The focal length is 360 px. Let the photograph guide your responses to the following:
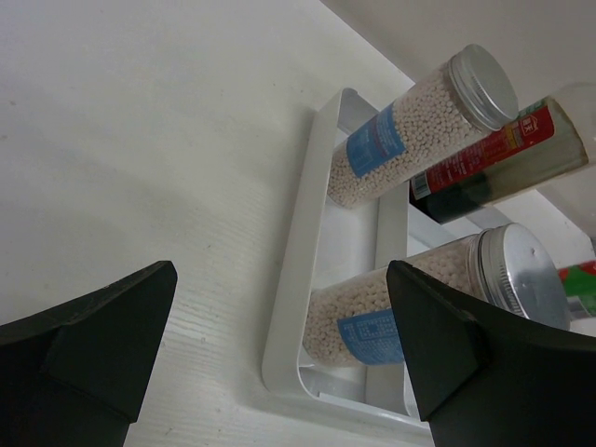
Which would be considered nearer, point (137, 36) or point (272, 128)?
point (137, 36)

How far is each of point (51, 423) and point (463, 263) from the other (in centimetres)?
16.2

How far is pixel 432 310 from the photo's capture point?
0.100 metres

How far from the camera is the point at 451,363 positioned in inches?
3.50

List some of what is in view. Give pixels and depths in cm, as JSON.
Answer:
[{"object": "tall dark black-capped bottle", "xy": [504, 169], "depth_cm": 30.2}]

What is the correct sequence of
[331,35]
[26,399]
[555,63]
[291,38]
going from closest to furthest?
[26,399]
[291,38]
[331,35]
[555,63]

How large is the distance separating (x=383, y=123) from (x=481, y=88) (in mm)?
71

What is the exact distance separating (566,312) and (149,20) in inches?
13.41

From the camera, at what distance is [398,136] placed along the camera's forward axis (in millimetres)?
262

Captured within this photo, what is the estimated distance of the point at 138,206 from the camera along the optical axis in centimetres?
22.9

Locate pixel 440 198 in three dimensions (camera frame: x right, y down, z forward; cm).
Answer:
(14.1, -2.9, 34.4)

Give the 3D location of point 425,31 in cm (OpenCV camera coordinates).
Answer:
(18.7, -27.7, 50.3)

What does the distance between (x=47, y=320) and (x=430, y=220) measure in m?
0.330

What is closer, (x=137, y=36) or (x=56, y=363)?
(x=56, y=363)

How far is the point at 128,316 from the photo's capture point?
0.365ft

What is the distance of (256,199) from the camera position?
284mm

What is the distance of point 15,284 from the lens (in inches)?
7.07

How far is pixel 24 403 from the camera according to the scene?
0.070 m
